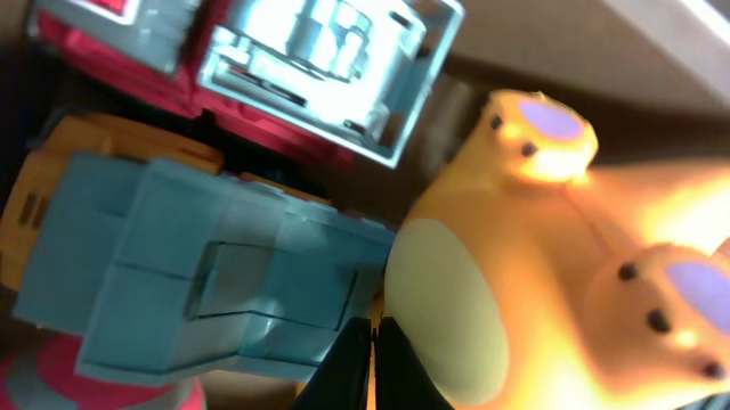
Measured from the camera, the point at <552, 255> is 0.083 m away.
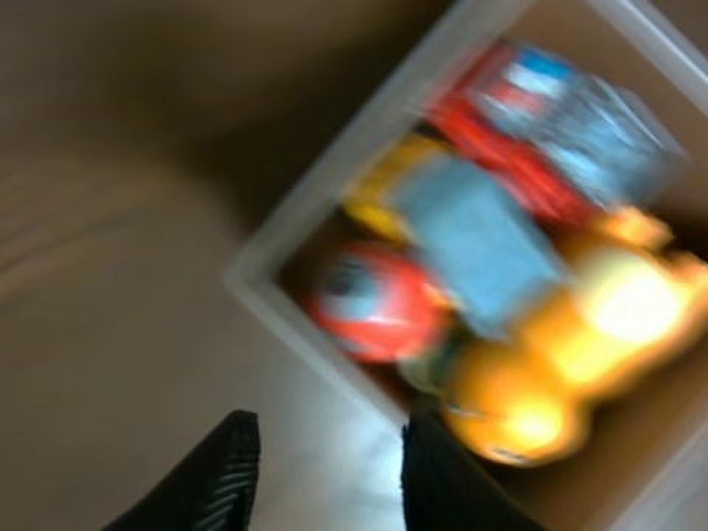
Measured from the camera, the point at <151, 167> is 0.275 m away.
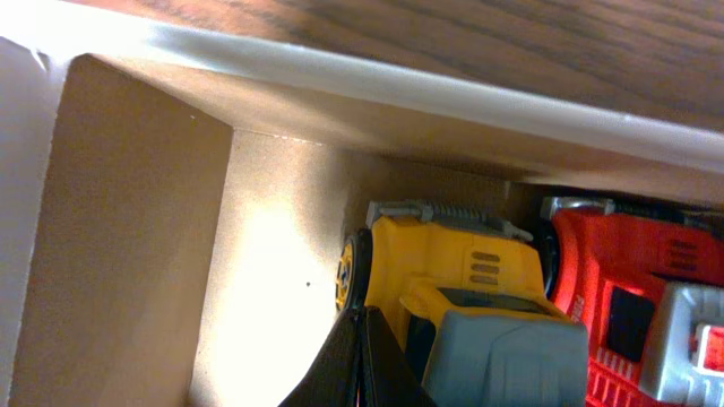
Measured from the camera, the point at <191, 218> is 0.127 m away.
